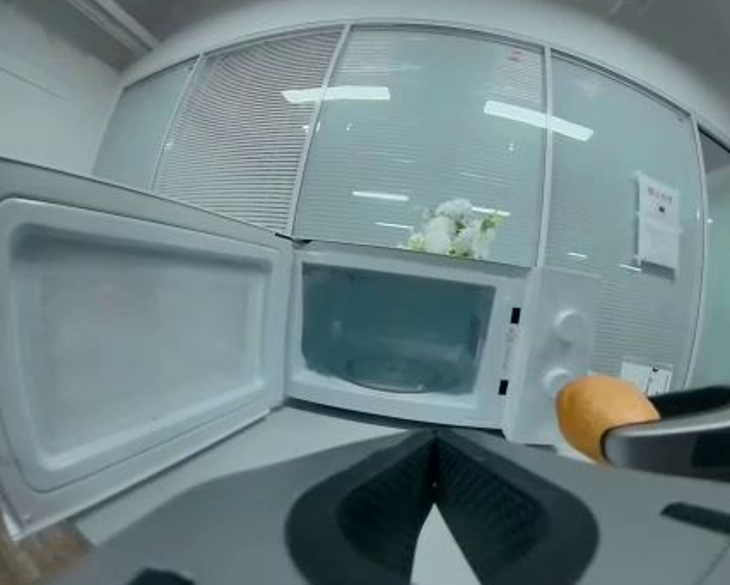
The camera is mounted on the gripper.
Prompt: hey which is further back, the fruit or the spot at column 551, row 185
Response: the spot at column 551, row 185

